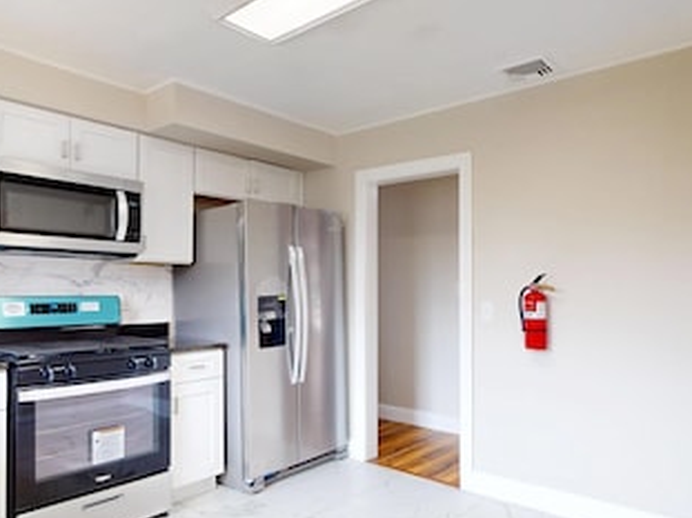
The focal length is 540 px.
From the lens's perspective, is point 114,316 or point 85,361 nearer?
point 85,361

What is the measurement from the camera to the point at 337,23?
245cm

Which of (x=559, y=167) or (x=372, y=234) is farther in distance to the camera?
(x=372, y=234)

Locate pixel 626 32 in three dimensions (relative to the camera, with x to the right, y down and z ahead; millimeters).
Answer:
(1266, -1016, 2523)

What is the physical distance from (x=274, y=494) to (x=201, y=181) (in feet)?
6.49

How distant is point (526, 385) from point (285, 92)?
2.19m

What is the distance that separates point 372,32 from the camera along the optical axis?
252cm

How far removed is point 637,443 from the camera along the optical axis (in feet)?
8.72

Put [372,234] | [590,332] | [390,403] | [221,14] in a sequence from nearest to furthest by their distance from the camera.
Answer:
[221,14] < [590,332] < [372,234] < [390,403]

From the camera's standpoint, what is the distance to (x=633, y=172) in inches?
108

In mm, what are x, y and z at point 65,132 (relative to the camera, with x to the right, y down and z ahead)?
(-1461, -651, 2858)

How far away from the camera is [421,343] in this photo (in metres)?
4.91

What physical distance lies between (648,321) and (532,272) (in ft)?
2.06

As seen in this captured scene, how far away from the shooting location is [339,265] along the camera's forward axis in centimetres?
384

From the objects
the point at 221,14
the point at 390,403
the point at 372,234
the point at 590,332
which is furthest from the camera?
the point at 390,403

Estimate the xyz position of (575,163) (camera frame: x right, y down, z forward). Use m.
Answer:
(1.22, -0.50, 2.93)

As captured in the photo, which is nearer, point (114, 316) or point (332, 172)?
point (114, 316)

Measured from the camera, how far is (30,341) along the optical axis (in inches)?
112

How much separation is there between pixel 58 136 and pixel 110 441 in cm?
158

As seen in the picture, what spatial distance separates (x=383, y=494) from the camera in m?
3.14

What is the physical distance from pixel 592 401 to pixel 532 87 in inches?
68.7

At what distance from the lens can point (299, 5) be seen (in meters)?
2.27

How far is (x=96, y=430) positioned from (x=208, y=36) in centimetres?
196
